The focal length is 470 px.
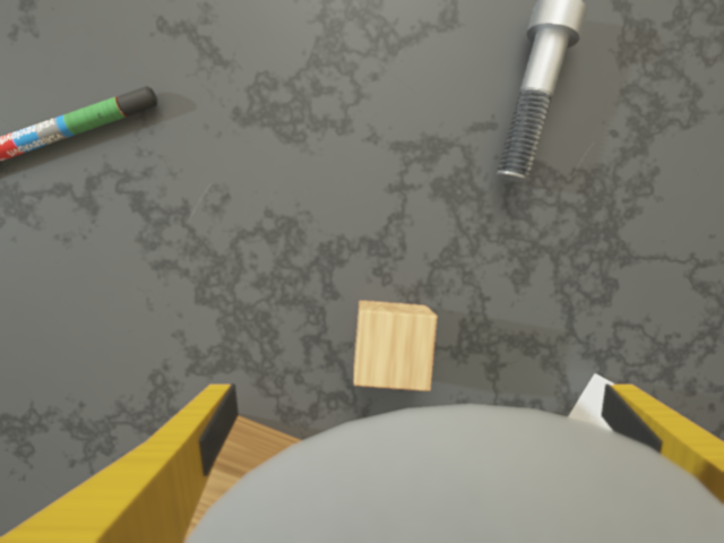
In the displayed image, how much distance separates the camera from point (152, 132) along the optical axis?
179 mm

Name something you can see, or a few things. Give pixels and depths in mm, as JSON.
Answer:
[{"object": "bolt", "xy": [540, 80], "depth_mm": 166}, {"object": "cube", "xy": [394, 345], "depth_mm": 160}]

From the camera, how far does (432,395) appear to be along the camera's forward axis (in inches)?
7.42

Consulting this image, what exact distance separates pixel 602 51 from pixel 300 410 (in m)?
0.183

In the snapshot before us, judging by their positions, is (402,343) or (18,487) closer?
(402,343)

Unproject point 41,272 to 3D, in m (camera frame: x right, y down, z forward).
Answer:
(-0.124, 0.000, 0.182)

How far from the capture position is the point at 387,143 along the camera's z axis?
0.182 meters

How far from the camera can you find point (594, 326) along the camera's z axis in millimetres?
188

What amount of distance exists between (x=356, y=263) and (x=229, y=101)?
0.079m

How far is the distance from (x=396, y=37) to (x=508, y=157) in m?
0.063

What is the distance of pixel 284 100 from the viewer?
18.0 centimetres

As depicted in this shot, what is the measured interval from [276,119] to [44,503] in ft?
0.587

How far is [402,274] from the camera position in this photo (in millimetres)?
185

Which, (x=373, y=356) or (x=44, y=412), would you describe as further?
(x=44, y=412)

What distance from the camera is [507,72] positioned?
18.1 cm

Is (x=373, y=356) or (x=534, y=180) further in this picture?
(x=534, y=180)

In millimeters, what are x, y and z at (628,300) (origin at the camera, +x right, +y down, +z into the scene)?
(107, 12, 188)

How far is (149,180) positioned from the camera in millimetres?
181
